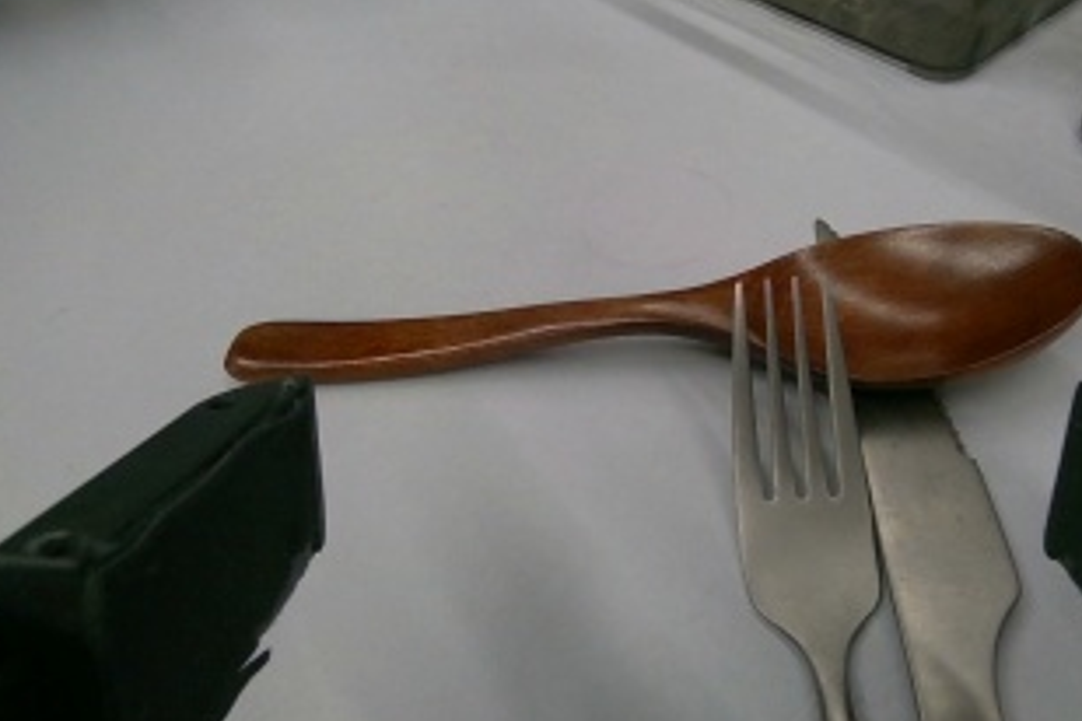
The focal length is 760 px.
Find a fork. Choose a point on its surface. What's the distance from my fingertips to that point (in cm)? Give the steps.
Where the fingertips would meet: pixel (665, 387), depth ~ 11.2 cm
Fork: pixel (810, 561), depth ~ 13.2 cm
Ahead = object depth - fingertip depth = 13.2 - 11.2 = 2.0 cm
Right of the fingertips ~ 2.7 cm
Down from the fingertips ~ 3.1 cm
Total distance = sqrt(ahead**2 + right**2 + down**2) = sqrt(2.0**2 + 2.7**2 + 3.1**2) = 4.6 cm
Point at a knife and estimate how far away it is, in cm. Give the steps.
Position in the image: (943, 544)
Edge pixels: (892, 586), (1011, 558)
Size in the image = sqrt((1011 - 892)**2 + (586 - 558)**2) = 122 px
Actual size ~ 2.1 cm
Distance = focal length * actual size / size in the image = 760 * 2.1 / 122 = 13.1 cm
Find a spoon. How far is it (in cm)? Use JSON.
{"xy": [957, 295], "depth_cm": 14.2}
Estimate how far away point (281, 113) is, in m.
0.26
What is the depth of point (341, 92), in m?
0.26
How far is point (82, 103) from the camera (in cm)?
28.1
